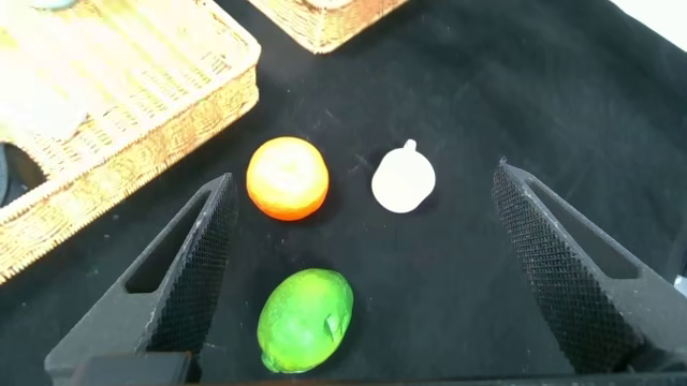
[request] How far would I have to move to get from the green fruit at pixel (x=304, y=322) to the orange at pixel (x=287, y=176) in a straight line?
[reply] 11.7 cm
[request] how wide would u say the orange is
[reply] 7.1 cm
[request] What depth does the camera see the orange at?
[reply] 29.1 cm
